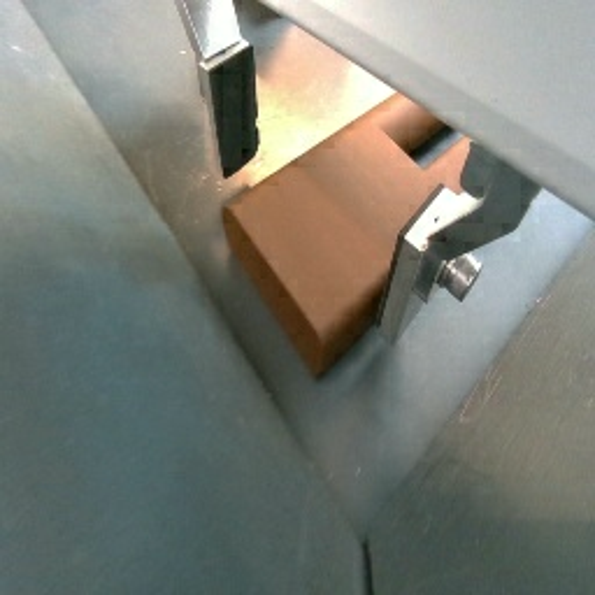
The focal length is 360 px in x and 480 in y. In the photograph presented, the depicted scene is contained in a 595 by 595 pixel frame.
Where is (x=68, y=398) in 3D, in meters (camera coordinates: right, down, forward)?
(-0.046, 0.016, 0.075)

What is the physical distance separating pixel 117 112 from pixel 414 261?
172 mm

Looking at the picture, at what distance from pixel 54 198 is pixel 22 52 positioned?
0.321ft

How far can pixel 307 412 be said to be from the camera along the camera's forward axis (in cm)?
13.1

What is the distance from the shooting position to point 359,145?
0.510ft

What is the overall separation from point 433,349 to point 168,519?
110mm

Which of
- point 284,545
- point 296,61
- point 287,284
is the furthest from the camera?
point 296,61

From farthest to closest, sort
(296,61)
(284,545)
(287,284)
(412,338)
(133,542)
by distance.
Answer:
(296,61), (412,338), (287,284), (284,545), (133,542)

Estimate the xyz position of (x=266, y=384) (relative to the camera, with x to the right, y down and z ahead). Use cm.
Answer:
(-0.9, 2.4, 13.5)

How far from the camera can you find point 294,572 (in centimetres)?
8.4

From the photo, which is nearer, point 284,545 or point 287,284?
point 284,545

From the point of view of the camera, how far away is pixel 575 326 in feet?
0.41

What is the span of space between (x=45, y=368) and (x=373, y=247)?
0.346ft

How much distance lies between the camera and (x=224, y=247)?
161 mm

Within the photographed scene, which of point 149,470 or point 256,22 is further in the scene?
point 256,22

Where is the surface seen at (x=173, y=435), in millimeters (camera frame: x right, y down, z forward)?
(-28, 25, 86)

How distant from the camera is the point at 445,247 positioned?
10.4 centimetres

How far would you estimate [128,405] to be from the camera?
8.4 centimetres

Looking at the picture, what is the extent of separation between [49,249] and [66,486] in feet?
0.18

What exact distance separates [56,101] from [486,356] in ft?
0.66

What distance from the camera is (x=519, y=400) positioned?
0.11 m

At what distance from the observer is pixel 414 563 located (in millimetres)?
93

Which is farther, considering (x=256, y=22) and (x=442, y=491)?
(x=256, y=22)
